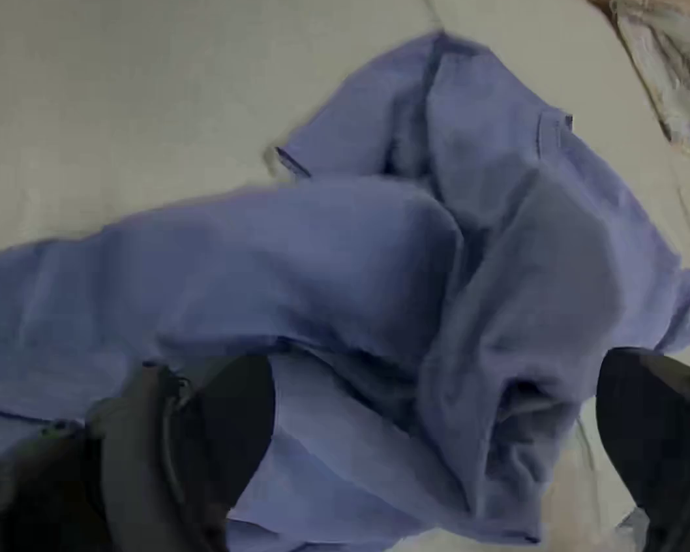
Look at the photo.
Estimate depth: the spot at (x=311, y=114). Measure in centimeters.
~23.9 centimeters
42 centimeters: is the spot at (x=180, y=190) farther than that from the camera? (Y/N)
N
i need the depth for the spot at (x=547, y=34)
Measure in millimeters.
~344 millimeters
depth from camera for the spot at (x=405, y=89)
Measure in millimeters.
~244 millimeters
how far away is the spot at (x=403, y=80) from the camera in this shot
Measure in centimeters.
~24.7 centimeters
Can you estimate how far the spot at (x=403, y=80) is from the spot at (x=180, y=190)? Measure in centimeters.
~17.6 centimeters
